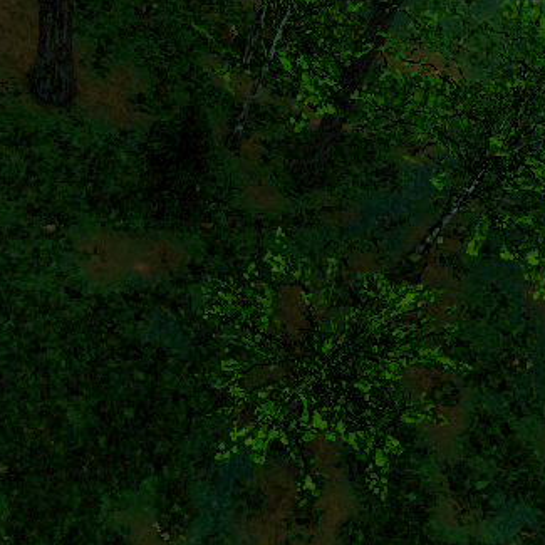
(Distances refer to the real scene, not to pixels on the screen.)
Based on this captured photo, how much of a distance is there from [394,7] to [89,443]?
38.5 feet

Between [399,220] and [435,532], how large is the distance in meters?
9.18

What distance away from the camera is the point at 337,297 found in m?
14.3

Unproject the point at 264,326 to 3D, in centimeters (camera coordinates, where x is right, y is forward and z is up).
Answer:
(-13, 930, -97)

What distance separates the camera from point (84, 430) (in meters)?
10.7

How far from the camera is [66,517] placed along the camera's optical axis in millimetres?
9731

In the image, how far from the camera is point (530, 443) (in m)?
13.1

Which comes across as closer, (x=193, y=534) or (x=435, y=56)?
(x=193, y=534)

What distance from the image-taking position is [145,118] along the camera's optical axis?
1580cm

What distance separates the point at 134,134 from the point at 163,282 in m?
4.71

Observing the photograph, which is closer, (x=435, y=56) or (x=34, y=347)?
(x=34, y=347)

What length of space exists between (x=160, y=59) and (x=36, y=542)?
13923mm

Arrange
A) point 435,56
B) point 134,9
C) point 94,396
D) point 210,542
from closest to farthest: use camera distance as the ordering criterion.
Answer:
point 210,542
point 94,396
point 134,9
point 435,56

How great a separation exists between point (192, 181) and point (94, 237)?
2965 mm

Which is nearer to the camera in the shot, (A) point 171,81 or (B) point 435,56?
(A) point 171,81

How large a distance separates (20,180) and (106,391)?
5588mm

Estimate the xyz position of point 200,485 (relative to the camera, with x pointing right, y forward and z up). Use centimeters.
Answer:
(-145, 1060, -435)

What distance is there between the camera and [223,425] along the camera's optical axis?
11.5 metres

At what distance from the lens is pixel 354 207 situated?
1711cm

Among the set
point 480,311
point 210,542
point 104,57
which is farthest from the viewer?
point 104,57

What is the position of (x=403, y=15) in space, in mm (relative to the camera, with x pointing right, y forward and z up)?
(5561, 23418, 10641)

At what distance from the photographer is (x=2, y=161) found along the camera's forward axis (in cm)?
1335

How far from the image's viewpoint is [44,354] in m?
11.2
